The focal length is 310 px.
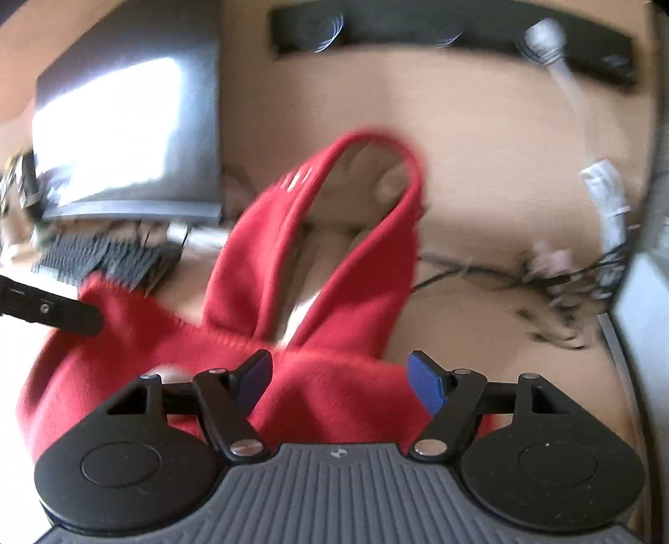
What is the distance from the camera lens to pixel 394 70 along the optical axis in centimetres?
29.9

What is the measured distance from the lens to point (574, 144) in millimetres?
258

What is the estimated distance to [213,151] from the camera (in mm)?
320

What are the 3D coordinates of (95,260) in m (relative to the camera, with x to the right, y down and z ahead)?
(-0.432, -0.052, 0.415)

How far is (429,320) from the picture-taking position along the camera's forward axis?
0.307m

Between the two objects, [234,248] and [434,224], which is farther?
[434,224]

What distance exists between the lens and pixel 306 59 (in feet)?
1.049

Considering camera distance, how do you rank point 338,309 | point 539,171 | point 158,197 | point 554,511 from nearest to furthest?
point 554,511, point 338,309, point 539,171, point 158,197

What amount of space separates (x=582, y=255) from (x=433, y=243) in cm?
20.5

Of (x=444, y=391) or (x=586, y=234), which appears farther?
(x=586, y=234)

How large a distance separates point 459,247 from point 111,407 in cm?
40.3

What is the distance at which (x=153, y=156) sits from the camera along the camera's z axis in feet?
1.139

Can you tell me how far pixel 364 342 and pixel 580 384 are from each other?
211 mm

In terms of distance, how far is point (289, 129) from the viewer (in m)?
0.386

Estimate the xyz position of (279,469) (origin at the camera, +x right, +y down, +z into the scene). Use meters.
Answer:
(-0.012, 0.034, 0.051)

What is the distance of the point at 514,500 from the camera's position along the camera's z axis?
0.039 metres

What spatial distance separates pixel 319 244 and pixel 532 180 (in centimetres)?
26.8

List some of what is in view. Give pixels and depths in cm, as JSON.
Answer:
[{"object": "hood", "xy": [334, 226], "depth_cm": 27.3}, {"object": "black power strip", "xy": [452, 33], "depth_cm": 24.5}]
